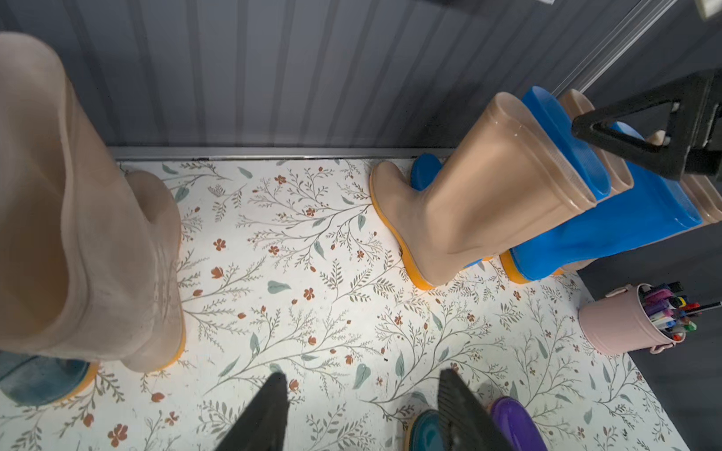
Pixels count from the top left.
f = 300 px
Input: In this picture, how far from the camera is the pink pen pot seen at x=617, y=322?
Output: 534 millimetres
Input: Camera-to-spot at pixel x=538, y=296 range?
Output: 594 millimetres
Input: What depth would a depth sensor at the camera report for the spot at pixel x=426, y=271?
Output: 471 millimetres
Input: Guess how far the spot at pixel x=252, y=299 is from the lens.
Output: 402 millimetres
Input: which one is more distant the spot at pixel x=513, y=78 or the spot at pixel x=89, y=146
Output: the spot at pixel x=513, y=78
Input: What's the range from the camera to the spot at pixel x=131, y=146?
Output: 455 millimetres
Input: The spot at pixel x=692, y=13 — depth?
Output: 508 millimetres
